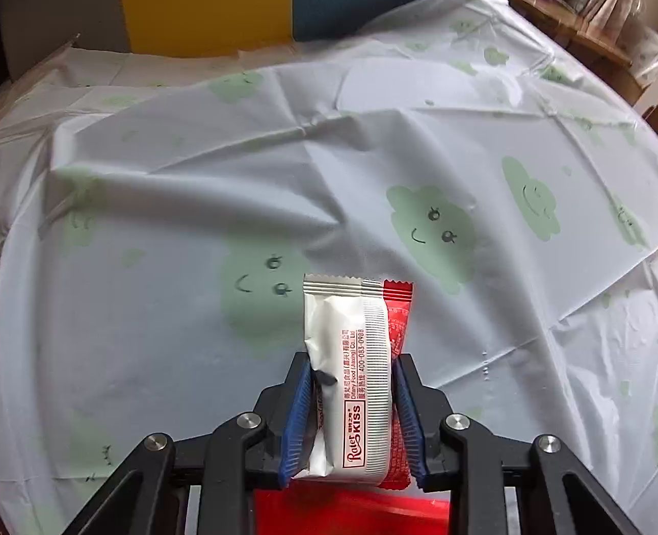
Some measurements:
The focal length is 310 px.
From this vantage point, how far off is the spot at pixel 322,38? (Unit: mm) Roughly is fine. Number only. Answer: 591
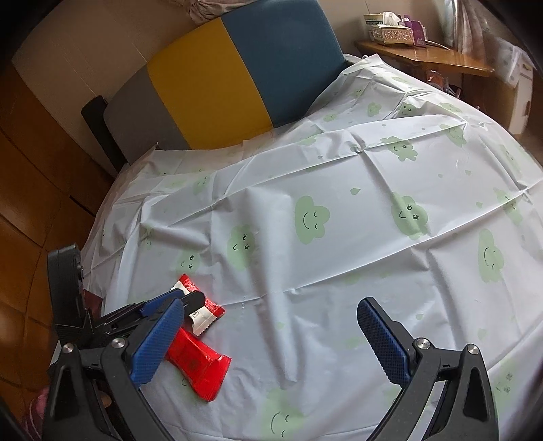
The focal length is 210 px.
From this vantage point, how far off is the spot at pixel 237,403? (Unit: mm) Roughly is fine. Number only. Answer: 167
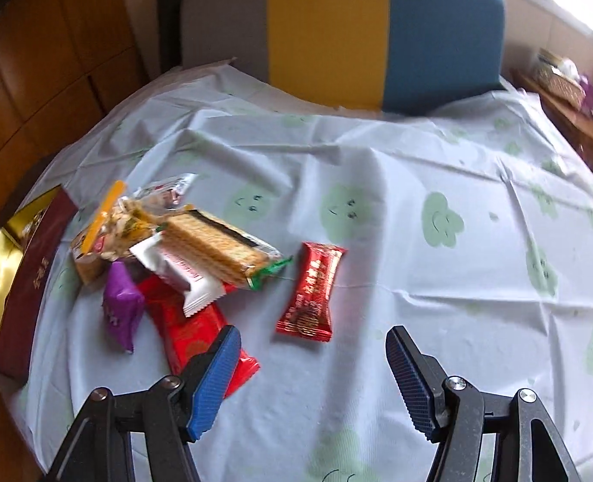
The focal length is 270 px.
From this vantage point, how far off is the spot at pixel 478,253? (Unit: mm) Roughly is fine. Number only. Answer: 198
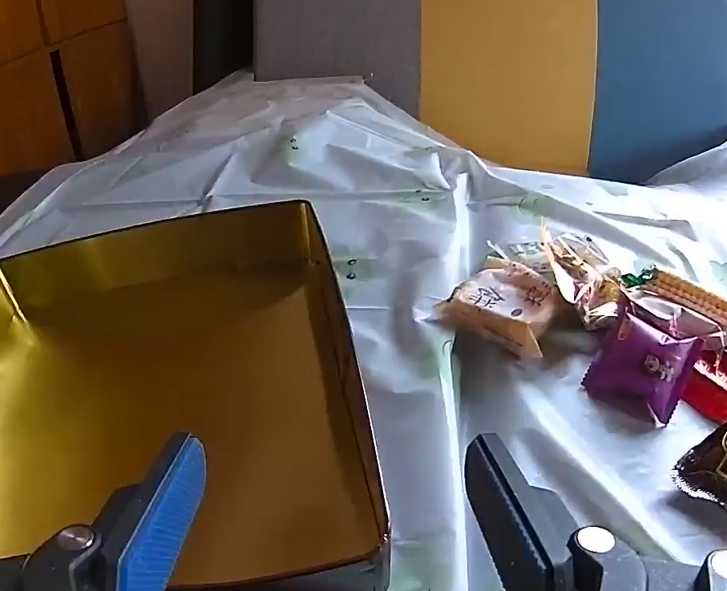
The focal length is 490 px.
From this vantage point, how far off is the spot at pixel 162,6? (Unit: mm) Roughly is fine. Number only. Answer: 1198
